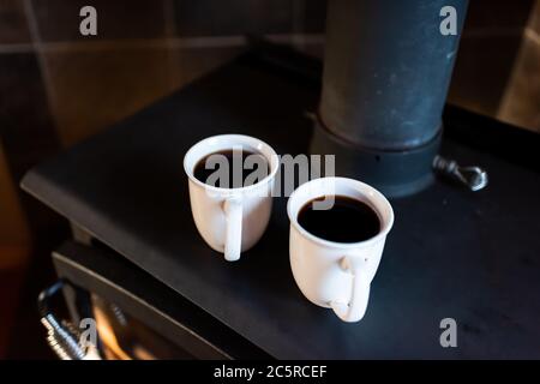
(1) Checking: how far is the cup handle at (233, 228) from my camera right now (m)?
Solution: about 0.762 m
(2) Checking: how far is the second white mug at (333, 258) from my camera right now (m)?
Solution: about 0.717 m
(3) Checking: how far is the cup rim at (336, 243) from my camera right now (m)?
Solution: about 0.719 m
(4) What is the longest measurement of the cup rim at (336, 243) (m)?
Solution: about 0.093 m
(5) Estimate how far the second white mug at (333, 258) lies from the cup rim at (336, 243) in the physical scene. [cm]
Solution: about 1.4 cm
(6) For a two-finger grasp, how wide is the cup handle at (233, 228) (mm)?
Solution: about 14 mm
